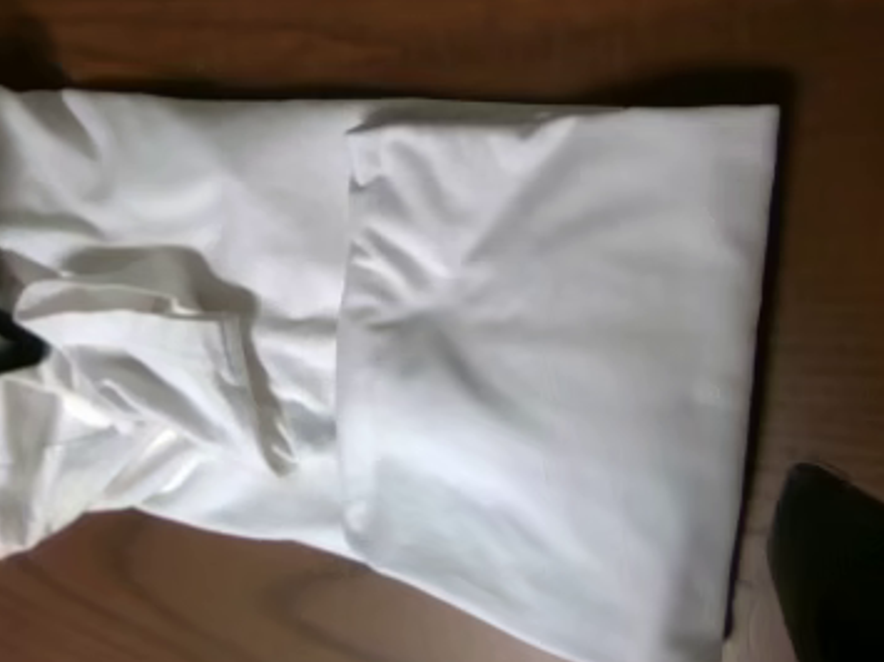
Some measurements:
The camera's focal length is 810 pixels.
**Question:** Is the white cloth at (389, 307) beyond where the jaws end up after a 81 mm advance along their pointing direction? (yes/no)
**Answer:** yes

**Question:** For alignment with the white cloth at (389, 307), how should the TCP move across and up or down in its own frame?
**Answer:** right by 5 mm, down by 78 mm

